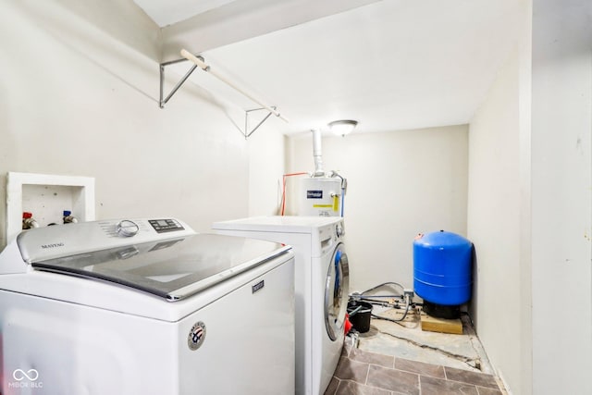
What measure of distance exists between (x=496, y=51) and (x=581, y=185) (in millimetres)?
943

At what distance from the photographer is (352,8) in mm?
1123

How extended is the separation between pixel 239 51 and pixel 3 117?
109cm

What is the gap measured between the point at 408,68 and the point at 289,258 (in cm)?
149

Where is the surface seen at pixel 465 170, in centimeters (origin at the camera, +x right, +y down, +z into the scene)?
(190, -30, 291)

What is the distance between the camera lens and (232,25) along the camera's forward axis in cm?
131

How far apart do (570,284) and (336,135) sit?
2.63 metres

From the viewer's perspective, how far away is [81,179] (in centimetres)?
111

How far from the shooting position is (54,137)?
1.03 m

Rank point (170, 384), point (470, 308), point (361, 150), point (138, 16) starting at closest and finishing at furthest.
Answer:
1. point (170, 384)
2. point (138, 16)
3. point (470, 308)
4. point (361, 150)

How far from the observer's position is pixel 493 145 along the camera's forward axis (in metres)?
1.90

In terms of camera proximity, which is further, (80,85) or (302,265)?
(302,265)

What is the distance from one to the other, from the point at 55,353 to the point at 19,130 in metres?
0.79

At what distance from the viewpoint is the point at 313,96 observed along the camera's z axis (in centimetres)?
219

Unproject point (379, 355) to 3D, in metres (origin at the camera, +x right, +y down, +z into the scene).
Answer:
(0.66, 1.25, 2.06)

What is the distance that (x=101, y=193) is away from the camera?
1.20 metres

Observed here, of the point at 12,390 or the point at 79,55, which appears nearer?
the point at 12,390

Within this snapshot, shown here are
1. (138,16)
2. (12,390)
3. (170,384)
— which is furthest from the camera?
(138,16)

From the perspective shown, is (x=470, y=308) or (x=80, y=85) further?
(x=470, y=308)

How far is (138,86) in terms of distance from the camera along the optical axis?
137cm

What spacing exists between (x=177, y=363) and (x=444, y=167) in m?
3.20

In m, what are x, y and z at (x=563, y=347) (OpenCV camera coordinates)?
(1.08, 0.61, 1.05)

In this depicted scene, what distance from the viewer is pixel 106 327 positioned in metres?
0.59
